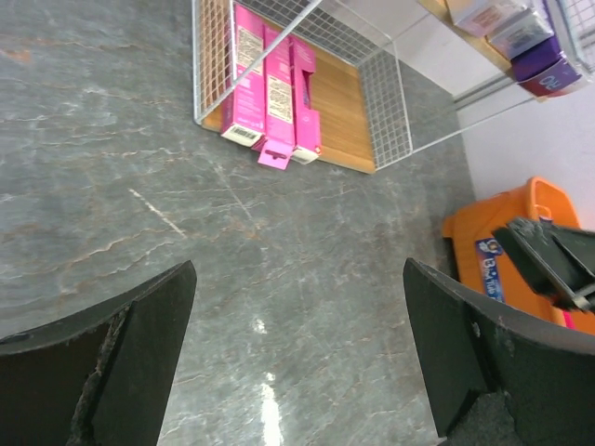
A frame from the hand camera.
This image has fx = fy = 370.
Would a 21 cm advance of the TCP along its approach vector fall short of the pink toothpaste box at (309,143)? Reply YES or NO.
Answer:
YES.
